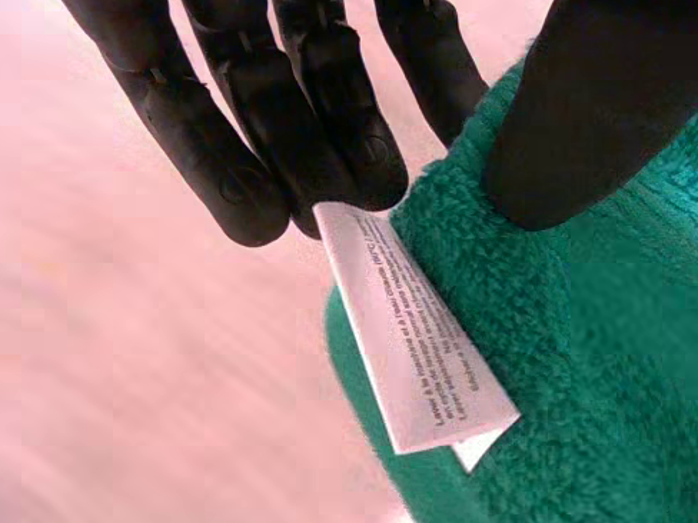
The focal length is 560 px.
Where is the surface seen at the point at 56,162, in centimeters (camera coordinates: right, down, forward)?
(-25.1, -8.6, 49.7)

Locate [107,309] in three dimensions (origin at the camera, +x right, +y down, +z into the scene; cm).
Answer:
(-21.1, 4.2, 50.9)

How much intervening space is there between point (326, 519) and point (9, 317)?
13.46 inches

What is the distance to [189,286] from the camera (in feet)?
1.72

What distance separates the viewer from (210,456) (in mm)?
533

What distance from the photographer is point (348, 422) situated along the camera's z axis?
56.0cm

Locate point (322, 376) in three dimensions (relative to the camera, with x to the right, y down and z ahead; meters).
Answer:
(-0.025, 0.112, 0.552)

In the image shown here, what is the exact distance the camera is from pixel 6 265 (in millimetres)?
490

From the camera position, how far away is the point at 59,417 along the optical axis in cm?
50.4

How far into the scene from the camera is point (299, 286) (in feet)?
1.78

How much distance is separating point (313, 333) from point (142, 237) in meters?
0.18

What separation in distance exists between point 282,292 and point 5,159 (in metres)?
0.26

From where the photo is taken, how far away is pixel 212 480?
534 millimetres

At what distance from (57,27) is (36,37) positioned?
0.77 inches

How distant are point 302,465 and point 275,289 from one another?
173 mm

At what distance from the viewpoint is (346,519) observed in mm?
564

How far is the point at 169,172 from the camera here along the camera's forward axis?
0.52 metres

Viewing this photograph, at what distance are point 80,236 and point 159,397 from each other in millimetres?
159
